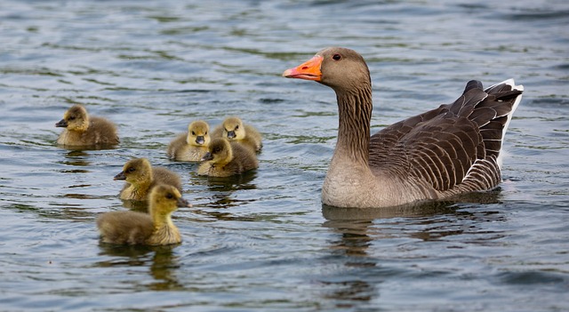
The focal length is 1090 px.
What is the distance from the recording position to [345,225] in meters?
10.6

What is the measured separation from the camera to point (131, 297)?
8.41 m

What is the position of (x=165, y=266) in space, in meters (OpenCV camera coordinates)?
(-1.00, 0.93, 9.23)

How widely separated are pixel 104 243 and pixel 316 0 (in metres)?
16.3

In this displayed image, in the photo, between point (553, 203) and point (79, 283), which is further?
point (553, 203)

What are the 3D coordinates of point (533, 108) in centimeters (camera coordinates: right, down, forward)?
(375, -72, 1644)

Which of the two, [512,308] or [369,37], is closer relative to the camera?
[512,308]

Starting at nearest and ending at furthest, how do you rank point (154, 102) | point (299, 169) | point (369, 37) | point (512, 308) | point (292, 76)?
point (512, 308) → point (292, 76) → point (299, 169) → point (154, 102) → point (369, 37)

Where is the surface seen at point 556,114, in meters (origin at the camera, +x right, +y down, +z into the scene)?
(3.96, -0.61, 15.93)

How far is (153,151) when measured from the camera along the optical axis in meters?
14.2

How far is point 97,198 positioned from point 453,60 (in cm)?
958

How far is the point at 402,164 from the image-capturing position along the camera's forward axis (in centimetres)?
1160

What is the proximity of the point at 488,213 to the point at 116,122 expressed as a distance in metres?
6.80

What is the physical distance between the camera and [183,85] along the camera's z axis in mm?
18234

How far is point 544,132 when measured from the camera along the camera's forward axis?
1485 cm

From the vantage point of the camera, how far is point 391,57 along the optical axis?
790 inches

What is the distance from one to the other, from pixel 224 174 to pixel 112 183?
4.48 feet

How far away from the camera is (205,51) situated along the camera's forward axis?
20859mm

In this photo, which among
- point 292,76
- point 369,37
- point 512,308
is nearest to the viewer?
point 512,308

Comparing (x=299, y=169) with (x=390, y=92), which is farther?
(x=390, y=92)

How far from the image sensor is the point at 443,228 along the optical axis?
1041cm

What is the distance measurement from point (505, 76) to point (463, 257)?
9.38 m

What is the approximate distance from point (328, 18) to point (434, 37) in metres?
3.16
